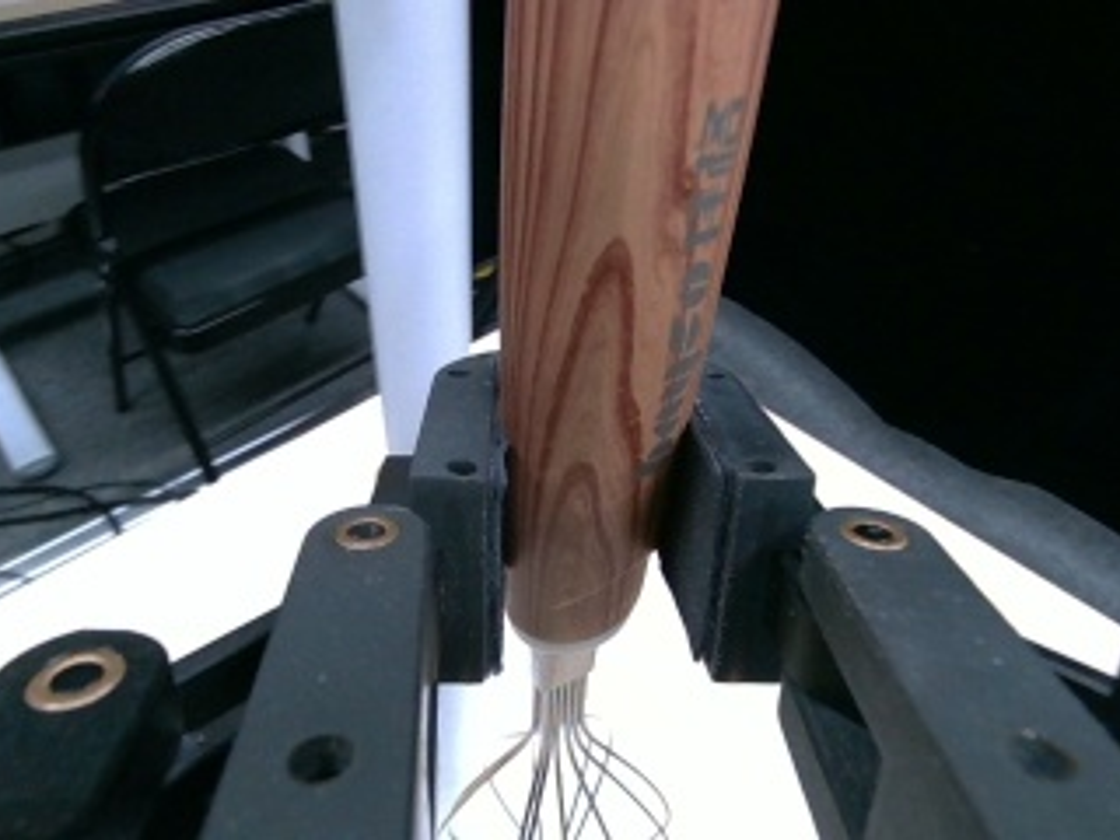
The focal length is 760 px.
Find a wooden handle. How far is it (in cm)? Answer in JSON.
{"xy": [631, 71], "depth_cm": 6.5}
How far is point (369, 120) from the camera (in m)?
0.114
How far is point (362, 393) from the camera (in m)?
1.540
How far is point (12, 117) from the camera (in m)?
1.473
